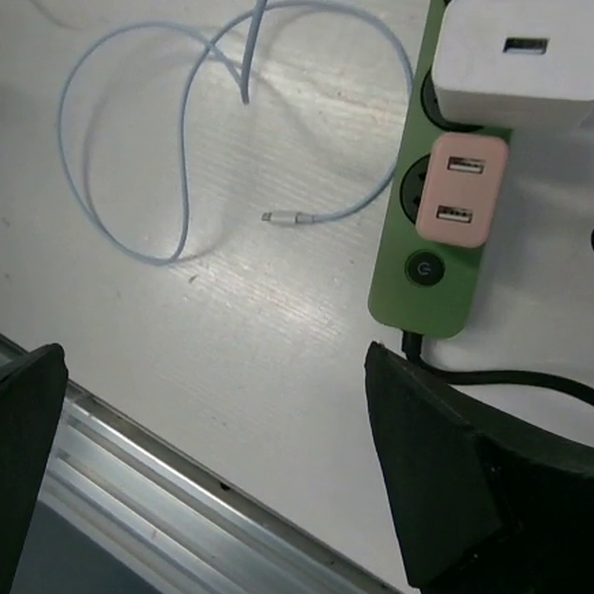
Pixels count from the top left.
Taking leftward in the camera view as positive, is the sideways position of the white adapter seen at x=527, y=49 minus that of the gripper negative or positive? -> Negative.
Sweeping right in the camera image, does the gripper travel toward or away from the pink USB adapter seen at x=461, y=190? -> Toward.
Pushing the pink USB adapter seen at x=461, y=190 rightward: does that bring it nearer the image centre? -> No.
Which way, right or left, is the correct direction to pan the camera to centre the white adapter seen at x=527, y=49? -> Right.
